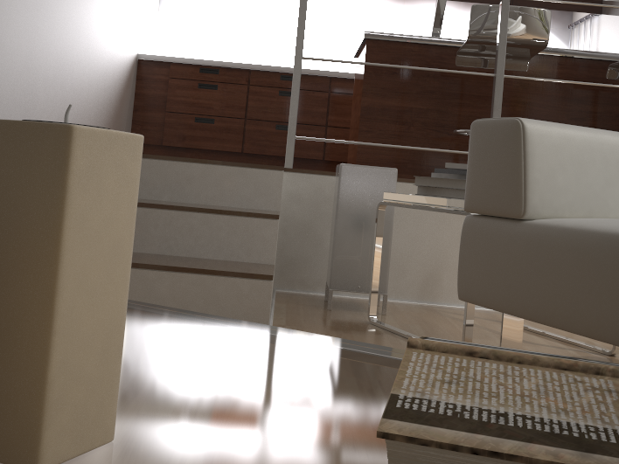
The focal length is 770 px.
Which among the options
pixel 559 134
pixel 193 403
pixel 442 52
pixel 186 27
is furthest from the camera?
pixel 186 27

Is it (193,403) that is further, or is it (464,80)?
(464,80)

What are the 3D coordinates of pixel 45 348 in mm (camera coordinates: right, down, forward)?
(-138, 60, 404)

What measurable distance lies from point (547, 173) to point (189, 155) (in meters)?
4.49

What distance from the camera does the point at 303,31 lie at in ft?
9.16

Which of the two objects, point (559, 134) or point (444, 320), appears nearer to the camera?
point (559, 134)

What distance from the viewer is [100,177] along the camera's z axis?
0.42 metres

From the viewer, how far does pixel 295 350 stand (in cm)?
75

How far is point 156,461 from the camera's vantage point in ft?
1.45

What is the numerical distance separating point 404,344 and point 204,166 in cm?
92

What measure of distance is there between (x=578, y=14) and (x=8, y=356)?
6580 millimetres

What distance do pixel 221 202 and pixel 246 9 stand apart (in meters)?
4.13

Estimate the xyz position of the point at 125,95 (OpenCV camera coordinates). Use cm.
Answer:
(-133, -98, 541)

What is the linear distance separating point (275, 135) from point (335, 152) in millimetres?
467

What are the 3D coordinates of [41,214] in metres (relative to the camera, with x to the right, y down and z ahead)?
(-0.14, -0.01, 0.40)

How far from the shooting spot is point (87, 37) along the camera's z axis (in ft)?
14.0

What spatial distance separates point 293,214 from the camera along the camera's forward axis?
2.82 metres

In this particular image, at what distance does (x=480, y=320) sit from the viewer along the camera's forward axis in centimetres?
262

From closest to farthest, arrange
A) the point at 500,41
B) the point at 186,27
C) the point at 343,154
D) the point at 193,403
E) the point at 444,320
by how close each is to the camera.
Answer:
the point at 193,403 → the point at 444,320 → the point at 500,41 → the point at 343,154 → the point at 186,27

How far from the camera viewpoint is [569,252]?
138 centimetres

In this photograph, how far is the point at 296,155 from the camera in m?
5.76

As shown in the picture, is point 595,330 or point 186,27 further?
point 186,27

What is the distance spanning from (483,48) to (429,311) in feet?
5.12
